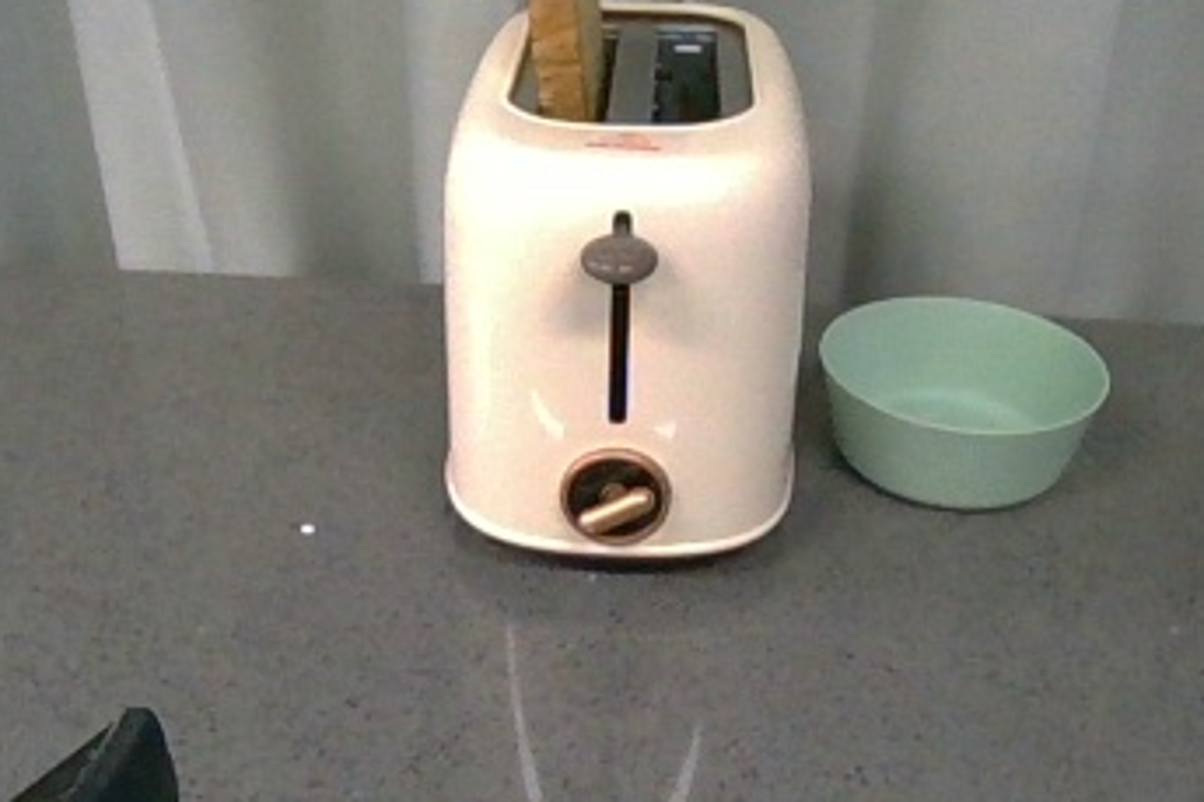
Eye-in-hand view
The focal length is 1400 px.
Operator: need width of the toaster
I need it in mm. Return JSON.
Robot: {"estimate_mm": 123}
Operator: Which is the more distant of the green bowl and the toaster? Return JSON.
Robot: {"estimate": "green bowl"}
